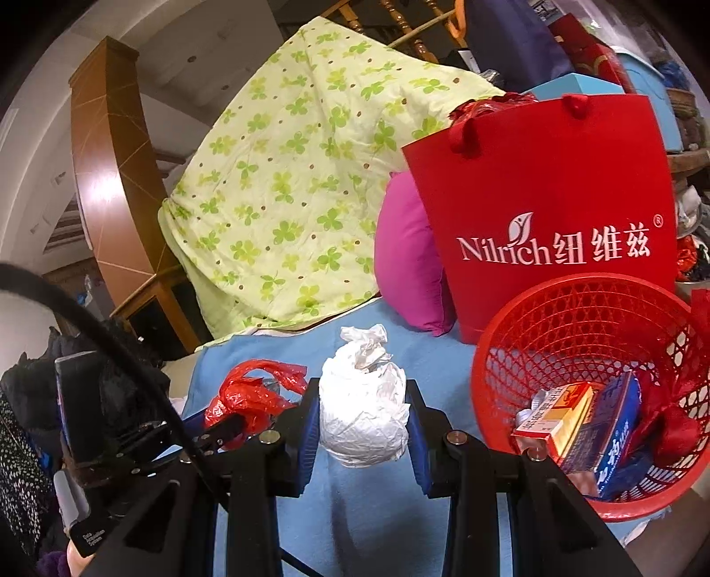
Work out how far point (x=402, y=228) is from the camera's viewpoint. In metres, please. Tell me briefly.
The z-distance from the camera to point (x=402, y=228) is 0.528 metres.

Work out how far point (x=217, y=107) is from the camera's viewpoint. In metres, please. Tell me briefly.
The z-distance from the camera to point (x=217, y=107) is 2.406 metres.

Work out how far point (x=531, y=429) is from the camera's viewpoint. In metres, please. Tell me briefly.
The z-distance from the camera to point (x=531, y=429) is 0.186 metres.

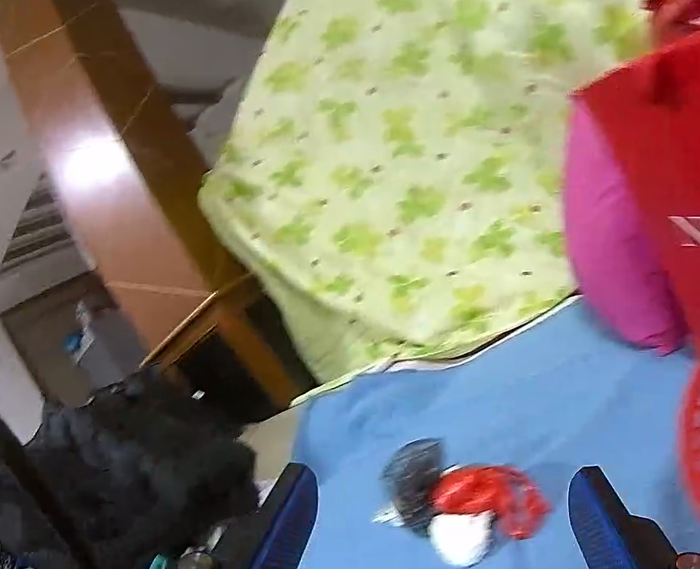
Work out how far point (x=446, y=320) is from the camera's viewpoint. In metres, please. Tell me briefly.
The z-distance from the camera to point (x=446, y=320) is 1.086 metres.

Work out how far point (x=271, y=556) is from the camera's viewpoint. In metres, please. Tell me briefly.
The z-distance from the camera to point (x=271, y=556) is 0.088 metres.

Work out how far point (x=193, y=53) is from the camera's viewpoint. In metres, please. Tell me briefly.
The z-distance from the camera to point (x=193, y=53) is 3.226 metres.

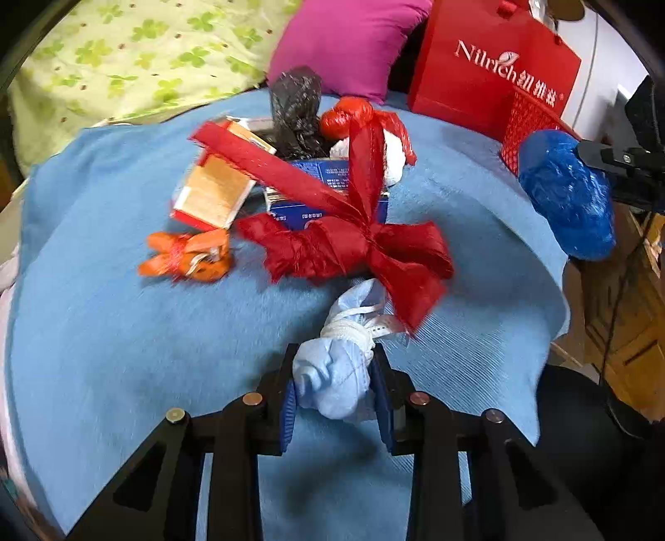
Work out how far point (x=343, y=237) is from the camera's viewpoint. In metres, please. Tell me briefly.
The z-distance from the camera to point (x=343, y=237) is 0.137 metres.

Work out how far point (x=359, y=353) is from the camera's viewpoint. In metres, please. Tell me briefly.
The z-distance from the camera to point (x=359, y=353) is 0.098 metres.

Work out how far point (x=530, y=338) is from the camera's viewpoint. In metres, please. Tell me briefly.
The z-distance from the camera to point (x=530, y=338) is 0.142 metres.

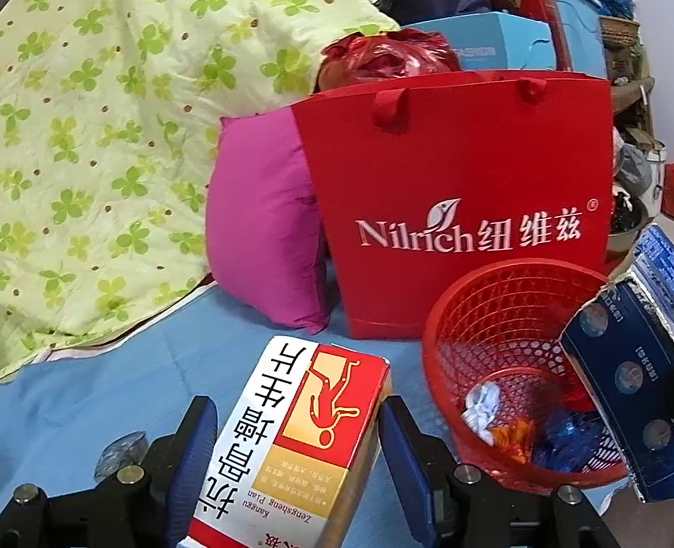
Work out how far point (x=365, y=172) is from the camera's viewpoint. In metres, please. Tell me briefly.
The z-distance from the camera to point (x=365, y=172) is 0.360 metres.

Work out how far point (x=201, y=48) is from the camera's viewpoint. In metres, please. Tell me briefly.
The z-distance from the camera to point (x=201, y=48) is 0.649 metres.

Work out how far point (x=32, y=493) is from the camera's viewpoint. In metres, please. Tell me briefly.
The z-distance from the camera to point (x=32, y=493) is 0.049 metres.

